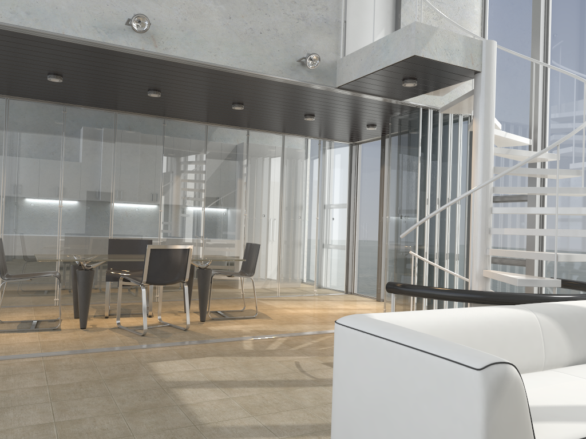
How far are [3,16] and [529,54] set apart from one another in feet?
18.1

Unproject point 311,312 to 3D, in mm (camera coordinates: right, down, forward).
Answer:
(244, 1264, 6857)

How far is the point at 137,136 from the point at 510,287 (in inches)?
212

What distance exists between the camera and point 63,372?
149 inches

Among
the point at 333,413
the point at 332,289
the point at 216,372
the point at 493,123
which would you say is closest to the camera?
the point at 333,413

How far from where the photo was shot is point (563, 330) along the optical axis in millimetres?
3001

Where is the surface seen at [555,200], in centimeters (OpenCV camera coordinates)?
(295, -22, 570)

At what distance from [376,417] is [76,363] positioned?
2.81 meters

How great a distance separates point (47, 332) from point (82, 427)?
2688mm

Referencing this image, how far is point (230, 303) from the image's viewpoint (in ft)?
24.6

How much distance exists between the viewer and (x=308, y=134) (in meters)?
8.38

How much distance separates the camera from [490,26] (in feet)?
21.6

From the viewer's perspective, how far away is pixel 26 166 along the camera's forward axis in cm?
658

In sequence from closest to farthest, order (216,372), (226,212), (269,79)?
1. (216,372)
2. (269,79)
3. (226,212)

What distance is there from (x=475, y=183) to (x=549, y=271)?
1.70m

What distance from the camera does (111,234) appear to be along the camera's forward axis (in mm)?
7109

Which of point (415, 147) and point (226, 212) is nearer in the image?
point (415, 147)

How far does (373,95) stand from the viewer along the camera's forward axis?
19.1ft

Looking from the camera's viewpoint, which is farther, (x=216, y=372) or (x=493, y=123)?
(x=493, y=123)

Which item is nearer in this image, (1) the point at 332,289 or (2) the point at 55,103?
(2) the point at 55,103

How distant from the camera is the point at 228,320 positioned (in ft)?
19.9

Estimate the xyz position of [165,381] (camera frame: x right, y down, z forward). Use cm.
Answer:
(-91, 117, 364)

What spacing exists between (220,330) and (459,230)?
3.28 metres
